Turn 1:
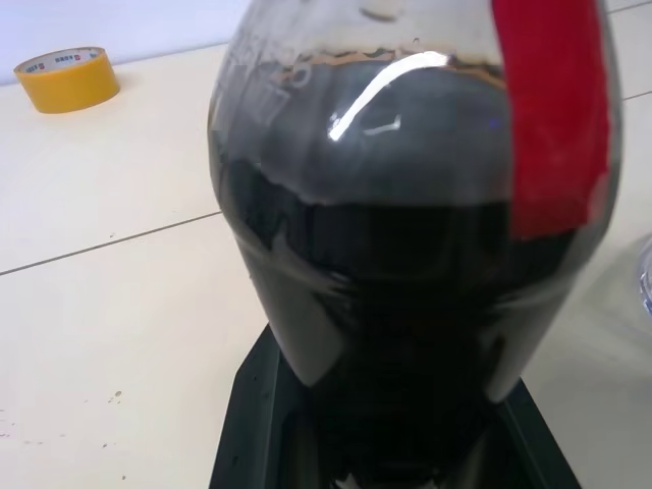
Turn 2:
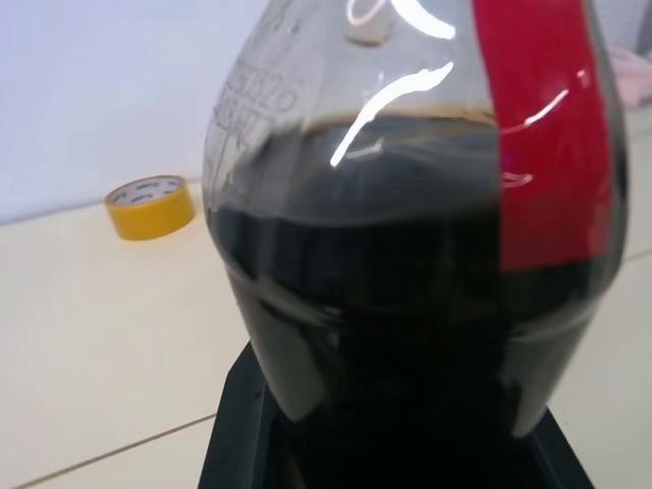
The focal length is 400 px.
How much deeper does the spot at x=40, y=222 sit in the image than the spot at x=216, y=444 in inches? 15.9 inches
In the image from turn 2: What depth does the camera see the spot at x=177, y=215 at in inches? 16.8 inches
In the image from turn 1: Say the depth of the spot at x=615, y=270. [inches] 7.3 inches
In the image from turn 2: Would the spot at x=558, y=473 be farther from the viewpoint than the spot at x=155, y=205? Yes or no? No
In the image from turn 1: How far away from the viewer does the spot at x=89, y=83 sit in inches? 15.3 inches
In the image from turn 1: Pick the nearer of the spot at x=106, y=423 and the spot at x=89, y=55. The spot at x=106, y=423
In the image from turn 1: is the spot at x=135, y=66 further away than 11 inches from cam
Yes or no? Yes
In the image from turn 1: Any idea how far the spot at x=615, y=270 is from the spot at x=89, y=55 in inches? 19.7 inches
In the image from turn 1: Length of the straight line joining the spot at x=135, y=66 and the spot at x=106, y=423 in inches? 18.2 inches
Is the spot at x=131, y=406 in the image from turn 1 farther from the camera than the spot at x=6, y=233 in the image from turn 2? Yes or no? No
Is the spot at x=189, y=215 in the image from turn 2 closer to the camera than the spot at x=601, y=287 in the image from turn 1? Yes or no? No
